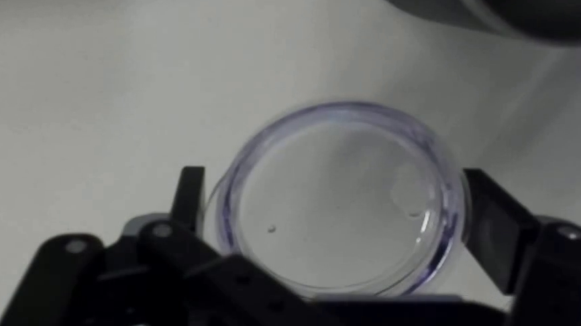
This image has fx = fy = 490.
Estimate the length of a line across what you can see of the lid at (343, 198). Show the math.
Physical size ~ 7.6 cm
Edges: (246, 144), (447, 256)
Size in pixels = sqrt((447 - 246)**2 + (256 - 144)**2) = 230 px
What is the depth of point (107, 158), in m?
0.259
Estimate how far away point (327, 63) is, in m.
0.245
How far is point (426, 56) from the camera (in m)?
0.247
